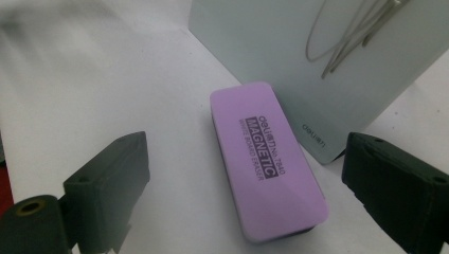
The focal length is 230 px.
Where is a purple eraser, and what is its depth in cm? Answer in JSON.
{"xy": [281, 205], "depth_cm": 13.2}
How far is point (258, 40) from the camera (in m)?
0.19
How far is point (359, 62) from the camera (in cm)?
13.6
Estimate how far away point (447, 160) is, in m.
0.17
